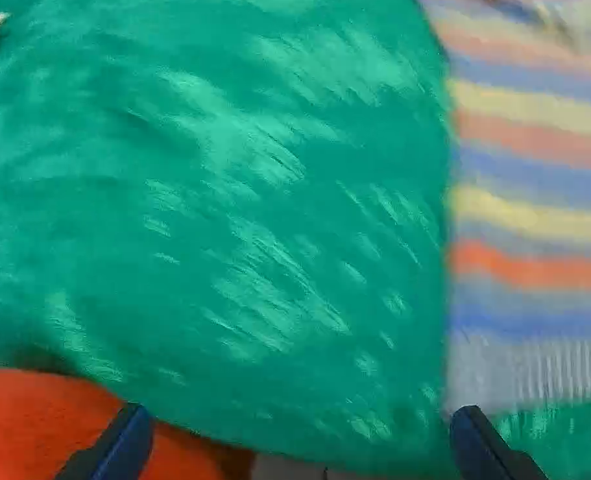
The z-distance from the camera to the spot at [258, 353] is 15.1 cm.
The z-distance from the camera to the green patterned cloth at [207, 206] is 18.9 cm.
The z-distance from the camera to the spot at [87, 239] is 18.6 cm.
The z-distance from the camera to the spot at [314, 252] is 16.9 cm.
The z-distance from the camera to the spot at [167, 183] is 20.0 cm.
